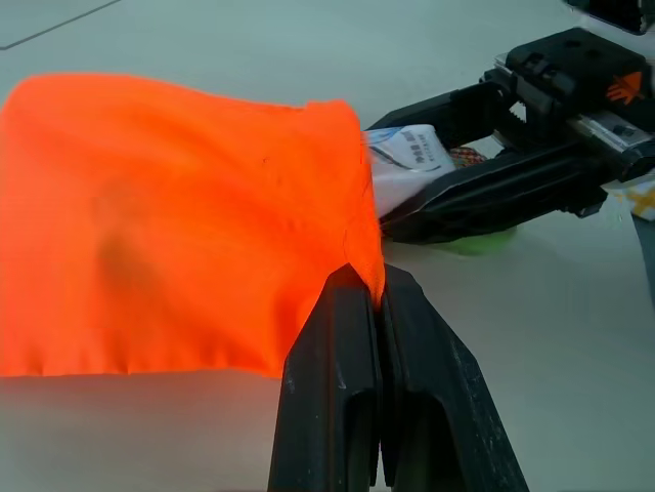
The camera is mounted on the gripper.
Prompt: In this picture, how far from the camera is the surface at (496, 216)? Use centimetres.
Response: About 13.8 centimetres from the camera.

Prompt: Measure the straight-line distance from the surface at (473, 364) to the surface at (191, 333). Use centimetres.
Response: approx 9.1 centimetres

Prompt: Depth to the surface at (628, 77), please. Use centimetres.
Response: About 13.7 centimetres from the camera.

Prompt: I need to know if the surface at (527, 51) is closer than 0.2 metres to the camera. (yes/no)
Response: yes

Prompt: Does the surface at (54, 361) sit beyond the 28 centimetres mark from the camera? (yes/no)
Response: no

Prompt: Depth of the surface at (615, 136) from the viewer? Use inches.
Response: About 5.2 inches from the camera.

